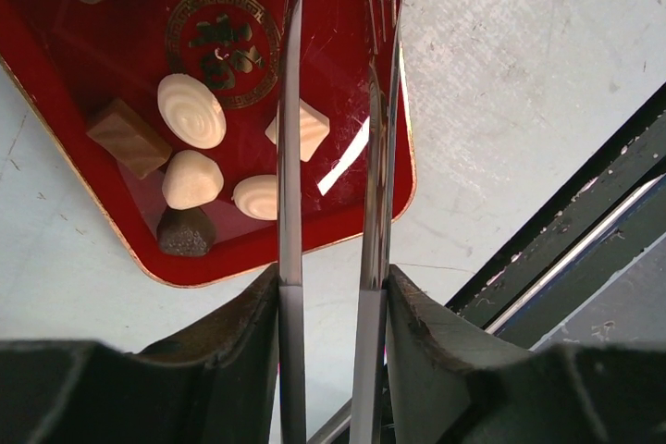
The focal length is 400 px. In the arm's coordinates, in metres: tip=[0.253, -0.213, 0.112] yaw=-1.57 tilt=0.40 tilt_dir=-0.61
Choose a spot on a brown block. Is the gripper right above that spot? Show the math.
Brown block: pixel (117, 129)
Where the gripper would land: (333, 270)
Gap right in the image ≈ -0.084 m
Gap up in the image ≈ 0.033 m
Image right, in the arm's axes = (cos(yaw), sin(yaw)) = (cos(-1.57), sin(-1.57)) = (0.001, -1.000)
Image up, in the arm's axes = (-sin(yaw), cos(yaw)) = (1.000, 0.001)
Move = gap right * image right + gap up * image up = -0.084 * (0.001, -1.000) + 0.033 * (1.000, 0.001) = (0.033, 0.084) m
New position = tip + move = (0.253, -0.213) + (0.033, 0.084) = (0.286, -0.129) m
Distance to move = sqrt(0.033^2 + 0.084^2) = 0.090 m
Lined up (within 0.02 m)? 0.090 >= 0.02, so no
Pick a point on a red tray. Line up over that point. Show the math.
Red tray: pixel (85, 55)
Where the gripper would land: (333, 270)
Gap right in the image ≈ -0.092 m
Gap up in the image ≈ 0.064 m
Image right, in the arm's axes = (cos(yaw), sin(yaw)) = (cos(-1.57), sin(-1.57)) = (0.001, -1.000)
Image up, in the arm's axes = (-sin(yaw), cos(yaw)) = (1.000, 0.001)
Move = gap right * image right + gap up * image up = -0.092 * (0.001, -1.000) + 0.064 * (1.000, 0.001) = (0.064, 0.092) m
New position = tip + move = (0.253, -0.213) + (0.064, 0.092) = (0.317, -0.121) m
Distance to move = sqrt(0.064^2 + 0.092^2) = 0.112 m
Lined up before moving (within 0.02 m)? 0.112 >= 0.02, so no
